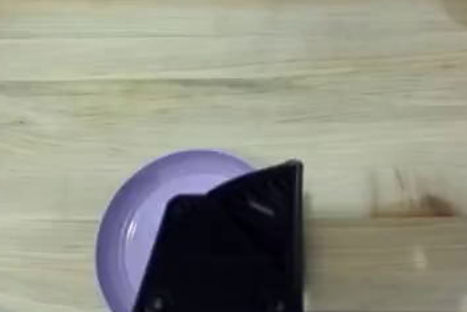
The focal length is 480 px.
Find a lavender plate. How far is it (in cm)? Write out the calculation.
Position in the image: (190, 171)
Edges: (100, 284), (209, 150)
Span in pixels = √((209 − 100)² + (284 − 150)²) = 173 px
True span ≈ 14.9 cm
Distance from the camera = focal length × true span / span in pixels = 480 × 14.9 / 173 = 41.3 cm
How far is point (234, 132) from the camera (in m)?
0.476
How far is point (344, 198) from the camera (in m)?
0.457
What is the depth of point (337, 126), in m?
0.474
